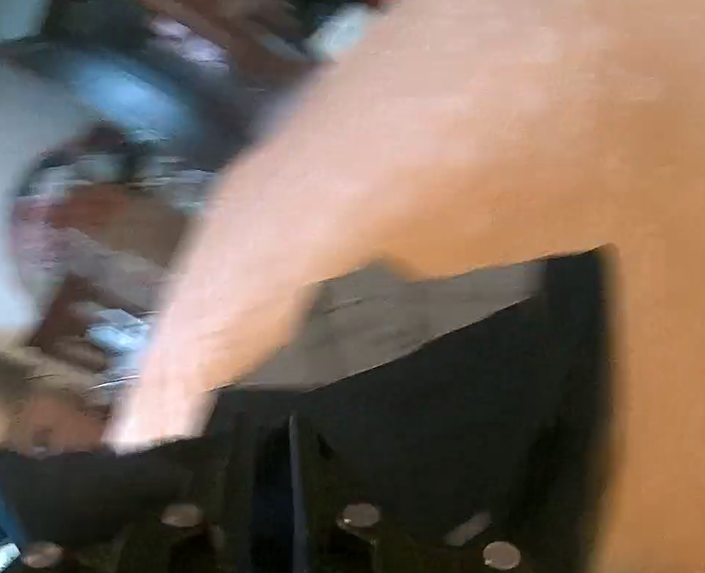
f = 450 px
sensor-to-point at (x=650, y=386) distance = 194 millimetres
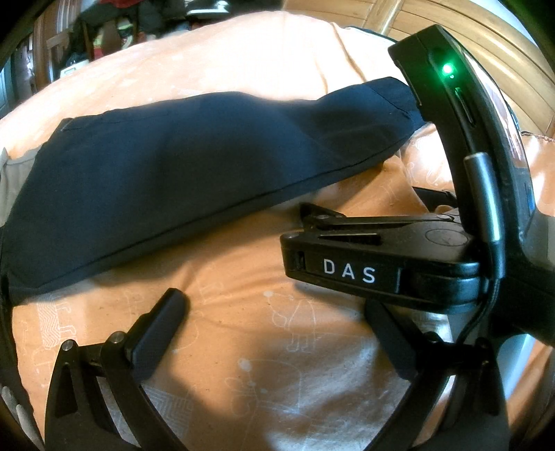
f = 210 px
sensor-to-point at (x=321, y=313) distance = 96 millimetres
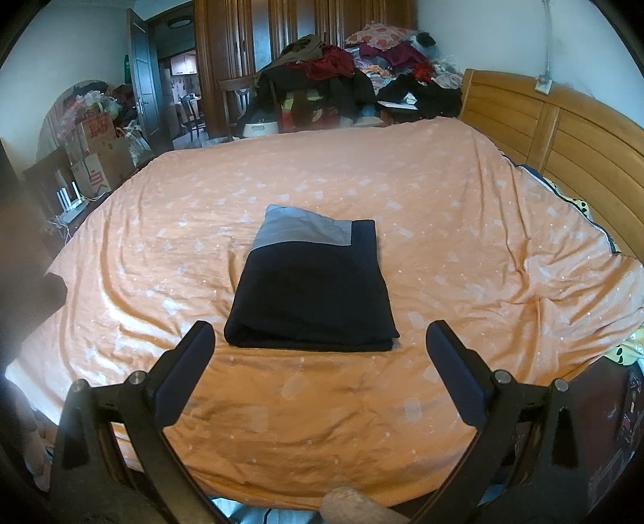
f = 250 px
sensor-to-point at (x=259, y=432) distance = 236 millimetres
